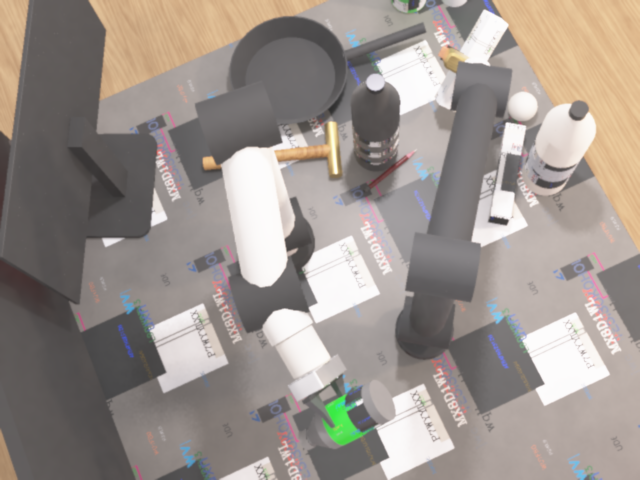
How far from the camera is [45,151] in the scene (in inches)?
55.11

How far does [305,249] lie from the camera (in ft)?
5.490

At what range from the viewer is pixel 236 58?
179.1 centimetres

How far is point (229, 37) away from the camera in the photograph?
2.643m

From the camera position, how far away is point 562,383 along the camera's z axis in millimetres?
1610

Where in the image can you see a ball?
[522, 106]

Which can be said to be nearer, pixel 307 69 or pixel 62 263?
pixel 62 263

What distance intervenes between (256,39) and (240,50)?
1.74 inches

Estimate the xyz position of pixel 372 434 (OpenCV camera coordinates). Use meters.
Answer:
(0.096, 0.357, 1.607)

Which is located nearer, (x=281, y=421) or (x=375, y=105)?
(x=375, y=105)

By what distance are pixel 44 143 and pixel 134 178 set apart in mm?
373

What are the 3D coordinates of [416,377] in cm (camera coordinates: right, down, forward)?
(17.9, 25.6, 163.0)

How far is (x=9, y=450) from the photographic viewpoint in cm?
114.1

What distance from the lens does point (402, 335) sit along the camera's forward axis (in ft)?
5.032

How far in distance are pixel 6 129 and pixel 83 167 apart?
3.810ft

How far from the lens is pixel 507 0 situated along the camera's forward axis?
261.8 centimetres

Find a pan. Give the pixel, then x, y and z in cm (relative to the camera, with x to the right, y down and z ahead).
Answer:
(300,64), at (-4.0, -36.3, 181.4)

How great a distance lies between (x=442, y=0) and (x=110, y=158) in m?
0.760

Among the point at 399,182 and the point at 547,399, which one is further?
the point at 399,182
